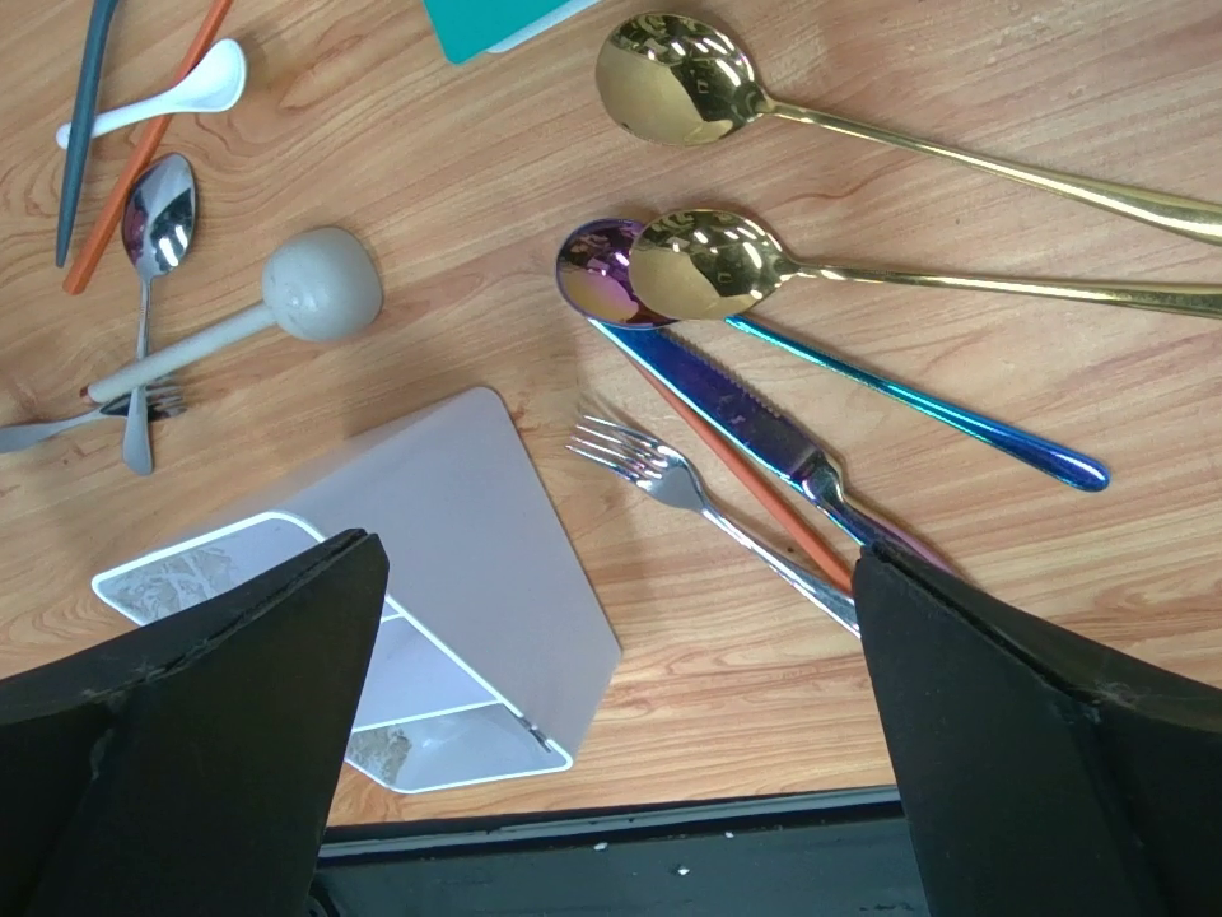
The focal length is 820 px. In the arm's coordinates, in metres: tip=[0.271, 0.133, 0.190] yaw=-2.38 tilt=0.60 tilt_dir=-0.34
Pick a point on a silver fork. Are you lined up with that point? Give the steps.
Silver fork: at (643, 460)
Going straight down, the gripper lands at: (759, 345)
Error right in the picture ≈ -0.046 m
Error up in the picture ≈ -0.053 m
Picture right, in the arm's axes = (cos(yaw), sin(yaw)) = (cos(-2.38), sin(-2.38)) = (-0.724, -0.690)
Picture up, in the arm's axes = (-sin(yaw), cos(yaw)) = (0.690, -0.724)
Move = error right × picture right + error up × picture up = -0.046 × (-0.724, -0.690) + (-0.053) × (0.690, -0.724) = (-0.003, 0.070) m
Target = tip + move = (0.271, 0.133) + (-0.003, 0.070) = (0.268, 0.203) m
Length of the move = √((-0.003)² + 0.070²) = 0.070 m
Lined up (within 0.02 m)? 0.070 ≥ 0.02, so no
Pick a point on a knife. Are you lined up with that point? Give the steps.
Knife: at (756, 428)
Going straight down, the gripper lands at: (759, 345)
Error right in the picture ≈ 0.000 m
Error up in the picture ≈ -0.033 m
Picture right, in the arm's axes = (cos(yaw), sin(yaw)) = (cos(-2.38), sin(-2.38)) = (-0.724, -0.690)
Picture up, in the arm's axes = (-sin(yaw), cos(yaw)) = (0.690, -0.724)
Move = error right × picture right + error up × picture up = 0.000 × (-0.724, -0.690) + (-0.033) × (0.690, -0.724) = (-0.023, 0.024) m
Target = tip + move = (0.271, 0.133) + (-0.023, 0.024) = (0.248, 0.157) m
Length of the move = √((-0.023)² + 0.024²) = 0.033 m
Lined up (within 0.02 m)? 0.033 ≥ 0.02, so no
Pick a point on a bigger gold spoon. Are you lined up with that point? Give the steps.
Bigger gold spoon: at (682, 93)
Going straight down, the gripper lands at: (759, 345)
Error right in the picture ≈ -0.027 m
Error up in the picture ≈ 0.085 m
Picture right, in the arm's axes = (cos(yaw), sin(yaw)) = (cos(-2.38), sin(-2.38)) = (-0.724, -0.690)
Picture up, in the arm's axes = (-sin(yaw), cos(yaw)) = (0.690, -0.724)
Move = error right × picture right + error up × picture up = -0.027 × (-0.724, -0.690) + 0.085 × (0.690, -0.724) = (0.078, -0.043) m
Target = tip + move = (0.271, 0.133) + (0.078, -0.043) = (0.349, 0.090) m
Length of the move = √(0.078² + (-0.043)²) = 0.089 m
Lined up (within 0.02 m)? 0.089 ≥ 0.02, so no
